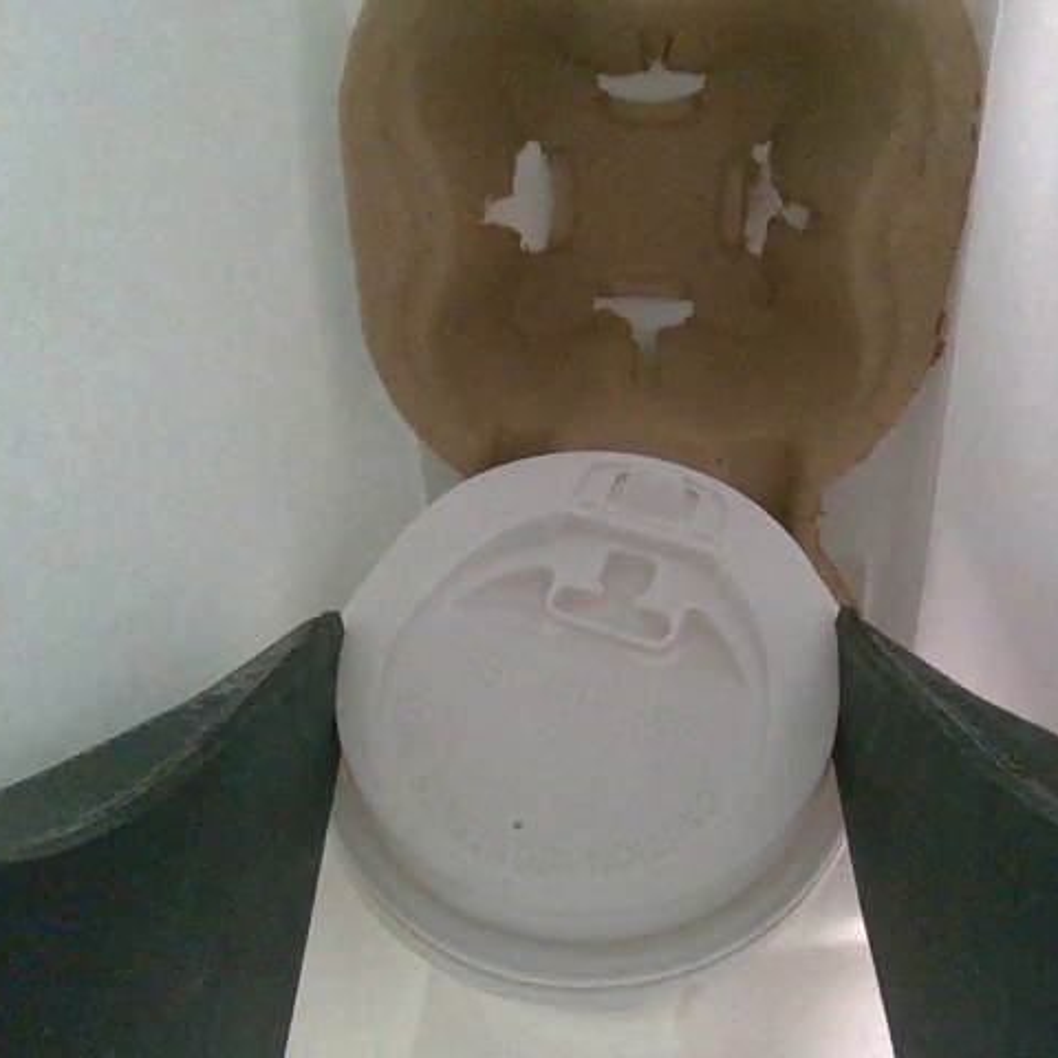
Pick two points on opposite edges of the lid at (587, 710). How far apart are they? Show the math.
Physical size ≈ 7.9 cm
Opposite edges: (587, 452), (587, 988)
Size in the image = 988 - 452 = 536 px
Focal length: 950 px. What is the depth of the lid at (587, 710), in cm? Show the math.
Distance from the camera = focal length * physical size / size in the image = 950 * 7.9 / 536 = 14.0 cm
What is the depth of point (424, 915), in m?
0.142
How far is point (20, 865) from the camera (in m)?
0.061
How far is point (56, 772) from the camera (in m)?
0.087
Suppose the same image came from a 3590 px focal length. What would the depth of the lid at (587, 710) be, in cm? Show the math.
Distance from the camera = focal length * physical size / size in the image = 3590 * 7.9 / 536 = 52.9 cm
